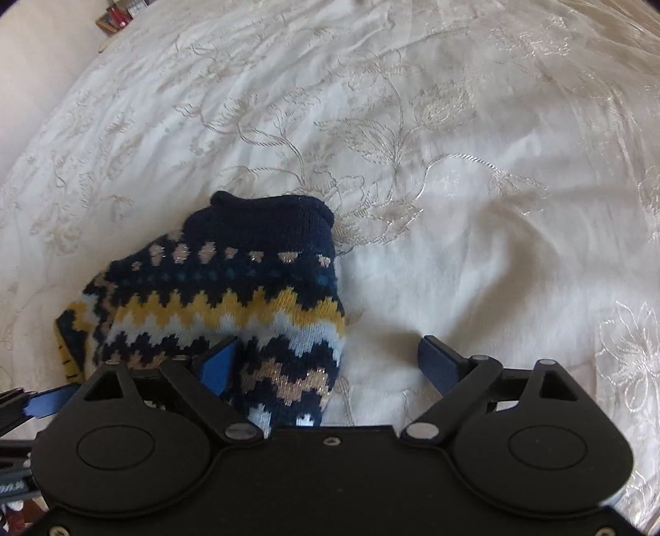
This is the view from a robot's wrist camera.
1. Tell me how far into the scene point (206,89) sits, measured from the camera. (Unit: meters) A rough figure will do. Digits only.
0.25
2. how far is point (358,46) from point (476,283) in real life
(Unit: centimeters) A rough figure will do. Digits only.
24
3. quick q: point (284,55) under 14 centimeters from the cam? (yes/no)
No.
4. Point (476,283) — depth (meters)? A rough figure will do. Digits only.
0.14
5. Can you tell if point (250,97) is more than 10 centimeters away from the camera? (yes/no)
Yes.
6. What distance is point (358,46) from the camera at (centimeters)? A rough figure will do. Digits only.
23
